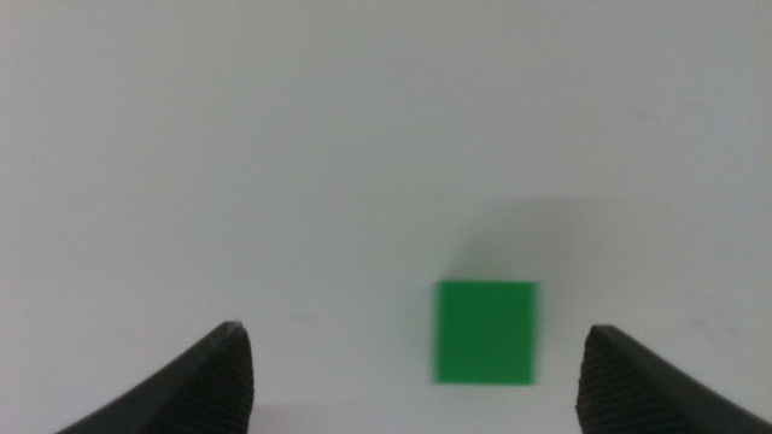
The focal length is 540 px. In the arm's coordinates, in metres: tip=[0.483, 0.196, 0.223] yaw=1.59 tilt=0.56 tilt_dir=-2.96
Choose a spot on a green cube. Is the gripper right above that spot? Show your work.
Green cube: pixel (485, 332)
Going straight down, the gripper lands at: (432, 339)
Gap right in the picture ~ 0.027 m
Gap up in the picture ~ 0.004 m
Picture right, in the arm's axes = (cos(yaw), sin(yaw)) = (cos(1.59), sin(1.59)) = (-0.019, 1.000)
Picture up, in the arm's axes = (-sin(yaw), cos(yaw)) = (-1.000, -0.019)
Move = gap right * picture right + gap up * picture up = 0.027 * (-0.019, 1.000) + 0.004 * (-1.000, -0.019) = (-0.005, 0.027) m
New position = tip + move = (0.483, 0.196) + (-0.005, 0.027) = (0.478, 0.223) m
Distance to move = sqrt((-0.005)**2 + 0.027**2) = 0.027 m
Lined up (within 0.02 m)? 0.027 >= 0.02, so no
